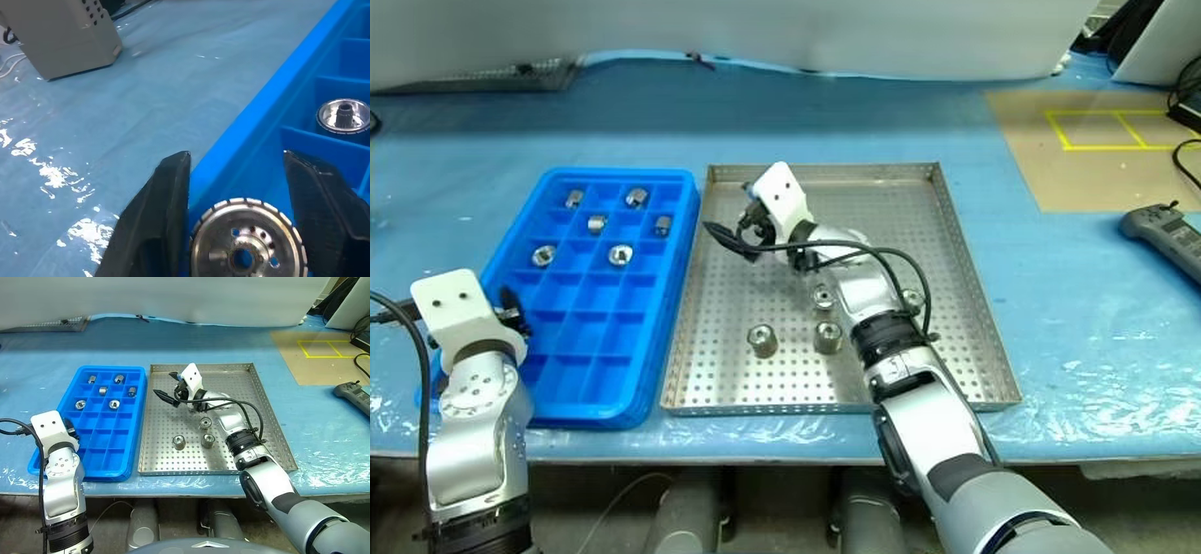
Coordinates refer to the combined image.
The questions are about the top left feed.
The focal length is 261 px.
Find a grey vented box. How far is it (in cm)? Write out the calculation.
Pixel: (58, 24)
Endpoints: (11, 29), (115, 29)
Apparent size = 115 - 11 = 104 px
Physical size ≈ 14.2 cm
Distance from the camera = focal length · physical size / apparent size = 261 · 14.2 / 104 = 35.6 cm
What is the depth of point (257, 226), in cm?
8.7
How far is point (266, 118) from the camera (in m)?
0.132
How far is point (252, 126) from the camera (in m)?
0.126
